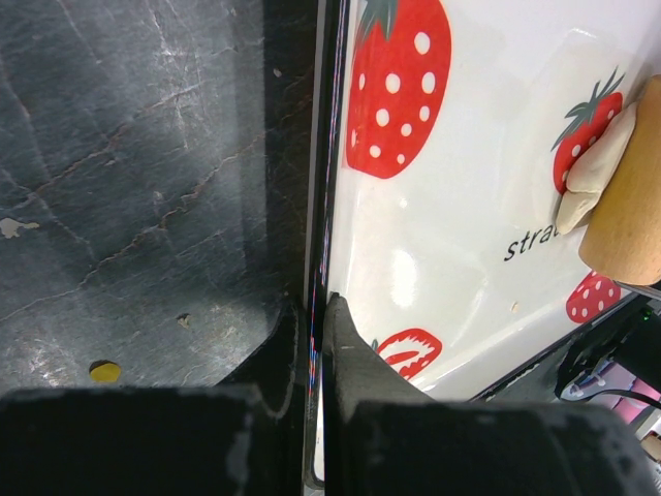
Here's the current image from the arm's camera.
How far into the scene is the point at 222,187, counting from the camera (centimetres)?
11.1 centimetres
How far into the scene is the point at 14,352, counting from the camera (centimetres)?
10.3 centimetres
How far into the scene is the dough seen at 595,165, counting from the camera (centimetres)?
20.8 centimetres
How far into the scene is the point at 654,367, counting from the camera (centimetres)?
42.0 centimetres
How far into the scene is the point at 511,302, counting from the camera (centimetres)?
25.9 centimetres
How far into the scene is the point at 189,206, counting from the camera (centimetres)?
10.9 centimetres
